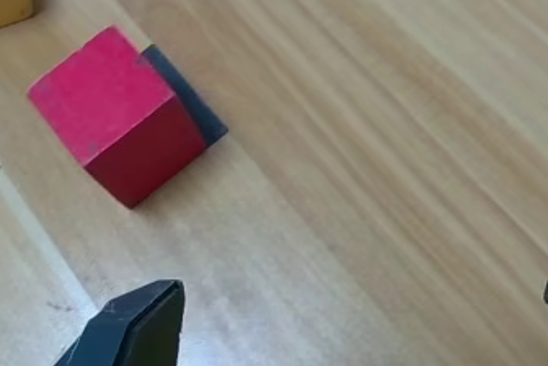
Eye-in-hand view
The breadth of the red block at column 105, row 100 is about 5.4 centimetres.
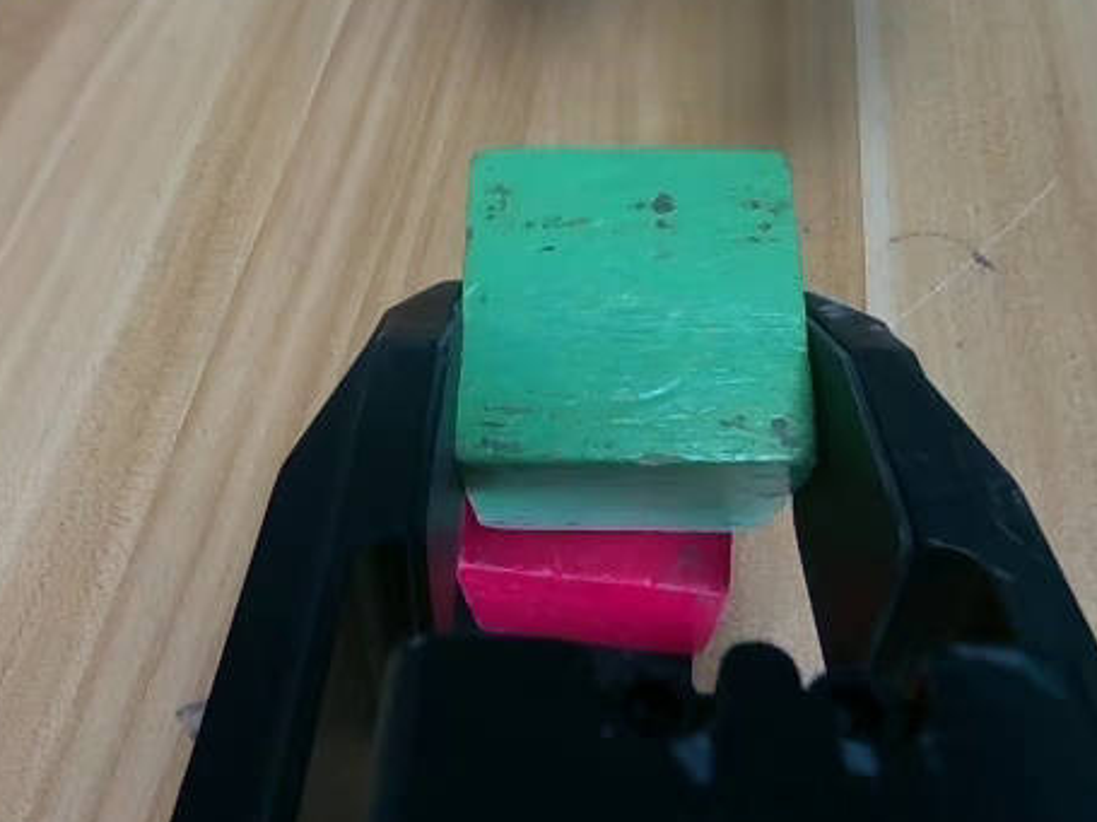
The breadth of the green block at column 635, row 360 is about 3.8 centimetres.
